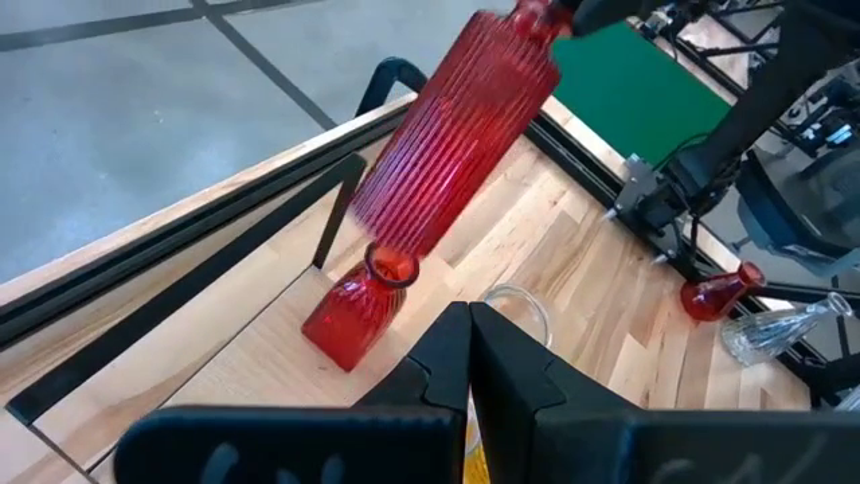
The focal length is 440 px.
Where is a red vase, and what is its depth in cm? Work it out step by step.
Pixel: (351, 317)
Edges: (338, 279), (389, 322)
Apparent size = √((389 - 338)² + (322 - 279)²) = 67 px
Real size ≈ 4.6 cm
Distance = focal length · real size / apparent size = 440 · 4.6 / 67 = 30.2 cm
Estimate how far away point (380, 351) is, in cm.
36.2
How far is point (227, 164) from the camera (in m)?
1.47
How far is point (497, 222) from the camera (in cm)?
58.1
